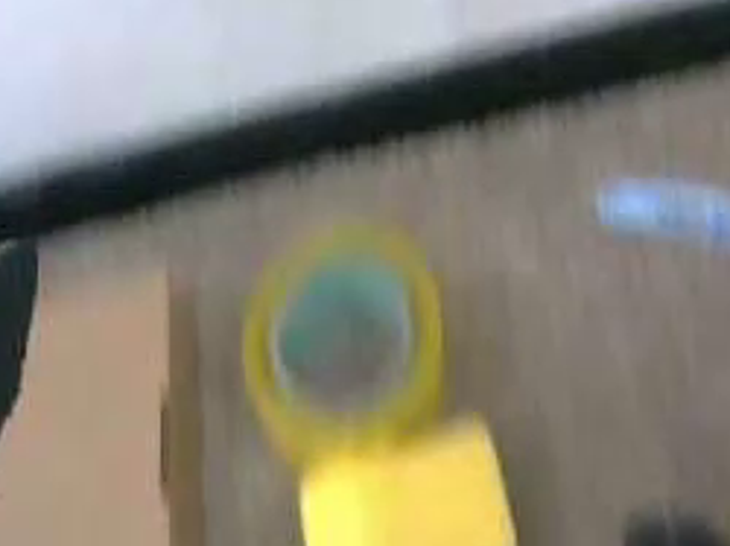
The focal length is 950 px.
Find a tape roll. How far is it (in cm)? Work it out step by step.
Pixel: (343, 331)
Edge pixels: (244, 368), (439, 315)
Size in the image = √((439 − 244)² + (368 − 315)²) = 202 px
Physical size ≈ 11.8 cm
Depth = focal length × physical size ÷ size in the image = 950 × 11.8 ÷ 202 = 55.5 cm
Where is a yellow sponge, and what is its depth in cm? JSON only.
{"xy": [407, 527], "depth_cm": 51.9}
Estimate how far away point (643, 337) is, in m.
0.580
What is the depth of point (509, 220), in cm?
63.0
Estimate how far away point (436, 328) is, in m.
0.558
